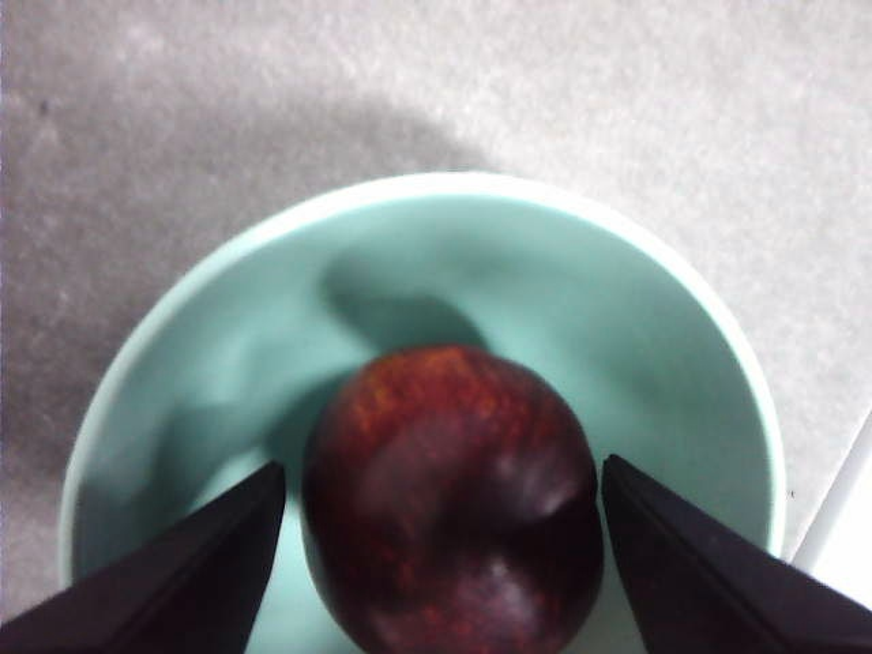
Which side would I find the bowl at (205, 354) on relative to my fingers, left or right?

left

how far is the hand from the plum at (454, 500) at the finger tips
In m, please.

0.025

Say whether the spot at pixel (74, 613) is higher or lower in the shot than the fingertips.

lower

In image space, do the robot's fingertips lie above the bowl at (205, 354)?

no

